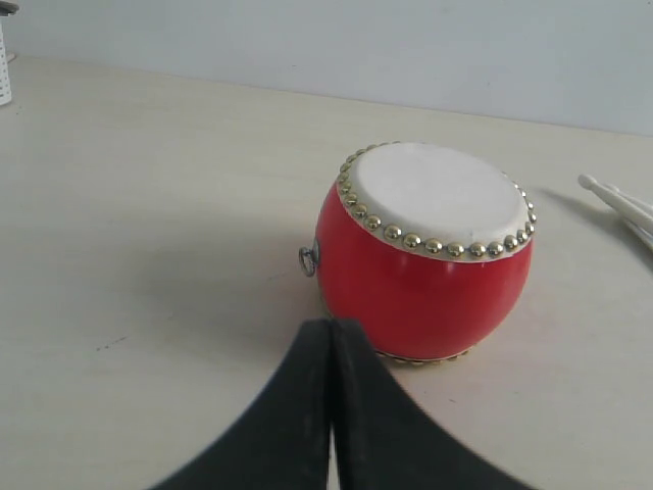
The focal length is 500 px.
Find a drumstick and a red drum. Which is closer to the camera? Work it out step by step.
Drumstick: pixel (634, 213), depth ≈ 48.3 cm
Red drum: pixel (418, 255), depth ≈ 26.9 cm
Comparison: 26.9 < 48.3
Answer: red drum
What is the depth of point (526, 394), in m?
0.322
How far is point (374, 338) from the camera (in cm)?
31.0
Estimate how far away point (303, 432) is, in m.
0.072
